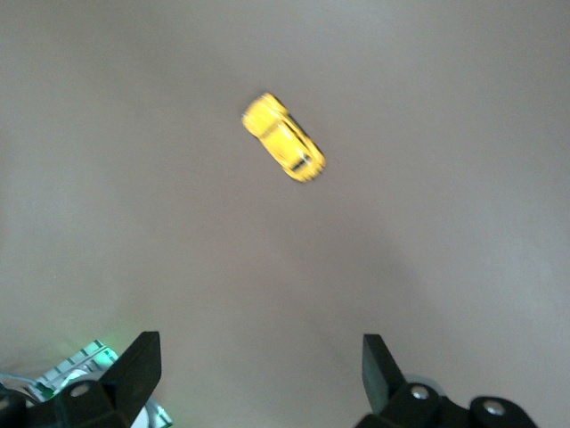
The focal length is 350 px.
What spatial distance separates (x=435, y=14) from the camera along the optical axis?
1.133 feet

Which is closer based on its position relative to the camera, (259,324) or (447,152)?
(447,152)

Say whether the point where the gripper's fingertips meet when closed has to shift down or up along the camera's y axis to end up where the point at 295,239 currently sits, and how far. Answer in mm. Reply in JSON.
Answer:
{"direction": "up", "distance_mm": 29}

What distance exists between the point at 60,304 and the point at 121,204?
0.738 ft

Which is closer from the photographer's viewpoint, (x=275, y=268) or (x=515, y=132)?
(x=515, y=132)

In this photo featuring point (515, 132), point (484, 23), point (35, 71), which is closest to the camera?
point (484, 23)

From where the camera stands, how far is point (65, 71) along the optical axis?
437mm

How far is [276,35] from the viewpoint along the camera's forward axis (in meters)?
0.379

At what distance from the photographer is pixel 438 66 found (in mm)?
358

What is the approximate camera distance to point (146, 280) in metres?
0.508

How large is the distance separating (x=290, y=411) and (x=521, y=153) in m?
0.469

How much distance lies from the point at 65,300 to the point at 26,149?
24.0 cm

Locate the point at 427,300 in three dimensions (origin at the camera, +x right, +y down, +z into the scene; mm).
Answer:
(178, 107, 433)

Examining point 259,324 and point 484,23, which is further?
point 259,324

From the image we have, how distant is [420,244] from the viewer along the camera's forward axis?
0.415 m

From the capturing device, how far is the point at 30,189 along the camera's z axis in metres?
0.501

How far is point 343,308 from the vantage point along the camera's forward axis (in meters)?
0.458

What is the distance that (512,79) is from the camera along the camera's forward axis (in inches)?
13.72

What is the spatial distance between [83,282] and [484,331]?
577mm

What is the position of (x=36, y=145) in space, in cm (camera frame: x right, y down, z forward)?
(-35.1, -9.7, 47.8)

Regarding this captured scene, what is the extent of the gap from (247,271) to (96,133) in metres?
0.272

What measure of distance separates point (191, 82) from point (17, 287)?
1.502 ft

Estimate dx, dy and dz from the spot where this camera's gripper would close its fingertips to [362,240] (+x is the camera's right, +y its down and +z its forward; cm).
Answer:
(10.3, -2.9, 26.4)

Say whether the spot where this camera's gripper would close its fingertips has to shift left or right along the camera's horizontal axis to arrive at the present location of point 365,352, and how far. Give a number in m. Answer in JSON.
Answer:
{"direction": "right", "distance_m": 0.043}

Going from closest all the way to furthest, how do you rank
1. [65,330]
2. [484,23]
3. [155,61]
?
[484,23] < [155,61] < [65,330]

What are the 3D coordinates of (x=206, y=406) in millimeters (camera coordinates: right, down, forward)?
(-132, 310, 556)

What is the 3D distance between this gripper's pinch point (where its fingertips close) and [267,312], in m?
0.328
